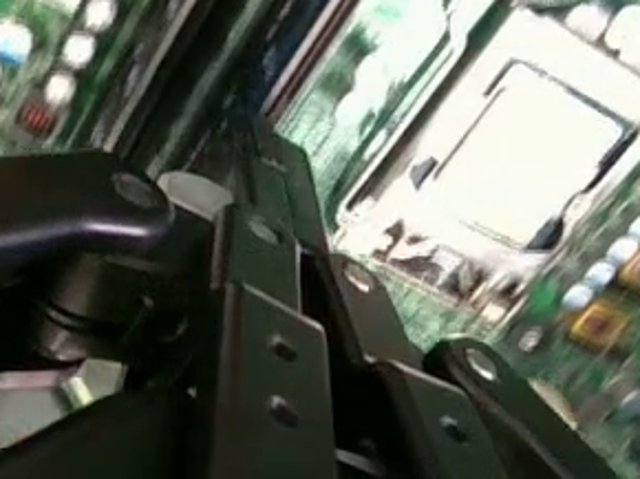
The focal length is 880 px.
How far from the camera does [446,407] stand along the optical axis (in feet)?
0.34

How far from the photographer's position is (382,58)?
0.613 ft

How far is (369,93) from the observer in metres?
0.19

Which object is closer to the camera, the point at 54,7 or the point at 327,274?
the point at 327,274

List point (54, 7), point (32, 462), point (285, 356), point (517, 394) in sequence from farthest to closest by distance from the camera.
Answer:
1. point (54, 7)
2. point (517, 394)
3. point (285, 356)
4. point (32, 462)

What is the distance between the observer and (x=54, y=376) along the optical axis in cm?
11.1

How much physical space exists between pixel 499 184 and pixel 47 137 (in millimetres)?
99

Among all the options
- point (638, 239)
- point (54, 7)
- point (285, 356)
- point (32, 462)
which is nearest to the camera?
point (32, 462)

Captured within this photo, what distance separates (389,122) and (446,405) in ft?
0.33

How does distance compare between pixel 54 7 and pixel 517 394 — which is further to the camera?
pixel 54 7

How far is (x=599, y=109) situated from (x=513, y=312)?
5.5cm

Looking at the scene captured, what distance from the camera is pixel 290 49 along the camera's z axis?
17.9 centimetres

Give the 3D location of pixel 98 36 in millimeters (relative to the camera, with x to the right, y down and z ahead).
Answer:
(-44, -40, 169)

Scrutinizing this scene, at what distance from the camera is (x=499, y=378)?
0.13 metres

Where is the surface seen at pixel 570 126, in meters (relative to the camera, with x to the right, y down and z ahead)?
(0.052, -0.024, 0.195)

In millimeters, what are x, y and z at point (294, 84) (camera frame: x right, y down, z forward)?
(-6, -32, 184)

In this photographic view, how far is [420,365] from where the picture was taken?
12.2 centimetres

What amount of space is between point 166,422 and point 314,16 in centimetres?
11.1

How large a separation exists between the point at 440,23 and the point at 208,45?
0.157ft

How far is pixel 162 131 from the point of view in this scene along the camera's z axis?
0.608ft

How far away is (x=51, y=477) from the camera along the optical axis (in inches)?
2.85

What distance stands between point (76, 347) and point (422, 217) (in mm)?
109

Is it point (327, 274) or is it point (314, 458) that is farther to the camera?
point (327, 274)
